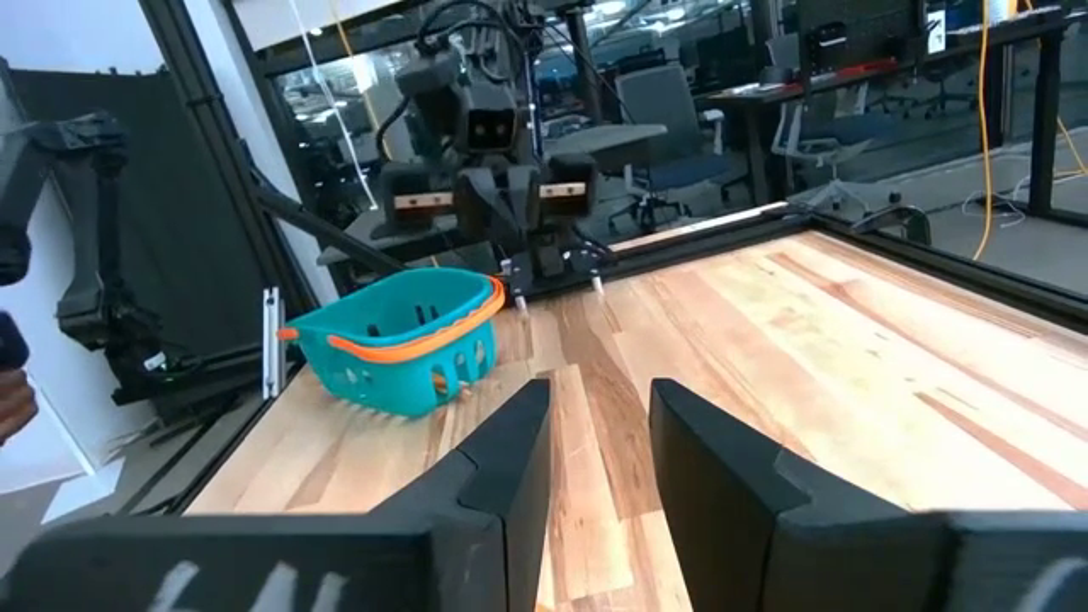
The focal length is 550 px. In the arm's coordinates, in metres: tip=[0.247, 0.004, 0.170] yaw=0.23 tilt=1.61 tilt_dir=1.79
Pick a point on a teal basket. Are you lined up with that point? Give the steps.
Teal basket: at (400, 347)
Going straight down, the gripper lands: below the picture
Error right in the picture: about -0.165 m
Error up in the picture: about 0.328 m
Picture right, in the arm's axes = (cos(yaw), sin(yaw)) = (cos(0.23), sin(0.23)) = (0.974, 0.228)
Picture up, in the arm's axes = (-sin(yaw), cos(yaw)) = (-0.228, 0.974)
Move = error right * picture right + error up * picture up = -0.165 * (0.974, 0.228) + 0.328 * (-0.228, 0.974) = (-0.235, 0.282) m
Goal = tip + move = (0.247, 0.004) + (-0.235, 0.282) = (0.012, 0.286) m
Distance to move = sqrt((-0.235)^2 + 0.282^2) = 0.367 m
Lined up (within 0.02 m)? 0.367 >= 0.02, so no
